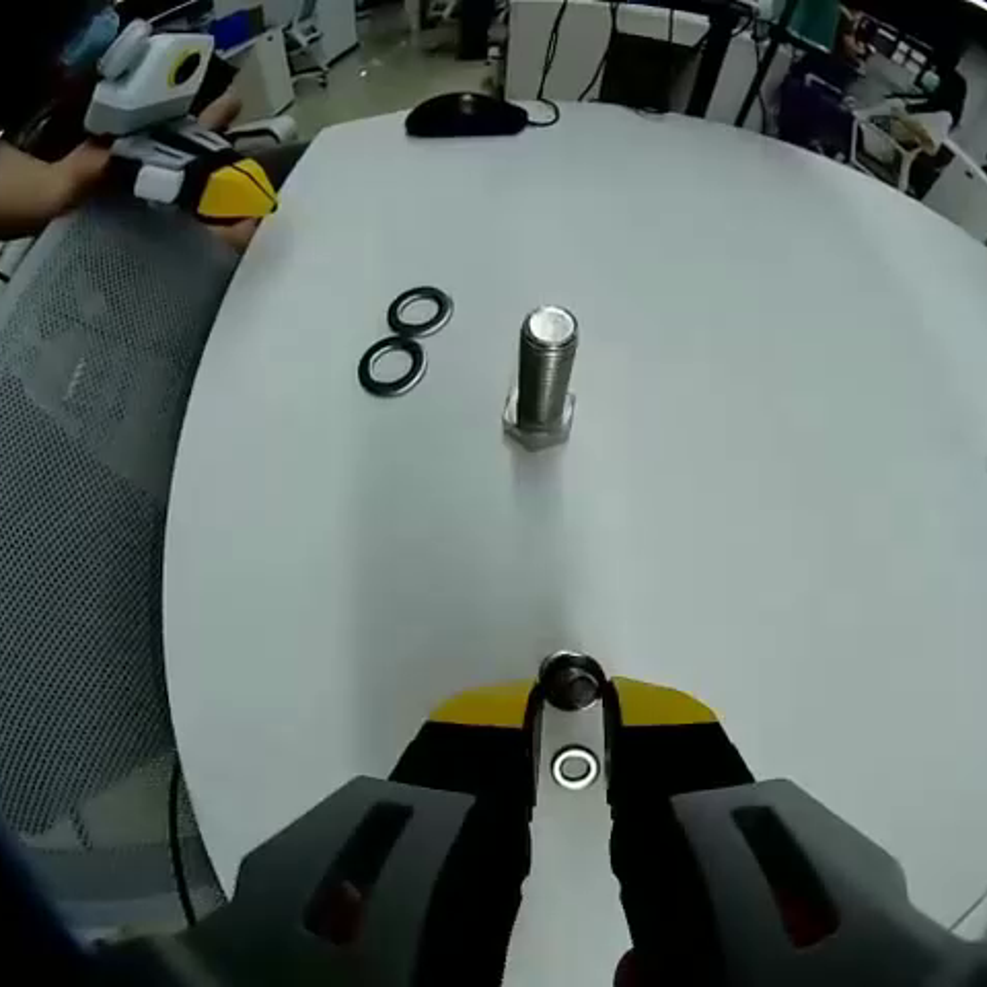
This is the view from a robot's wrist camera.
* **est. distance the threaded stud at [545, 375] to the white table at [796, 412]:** 15.2 cm
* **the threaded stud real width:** 1.9 cm
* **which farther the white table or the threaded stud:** The white table
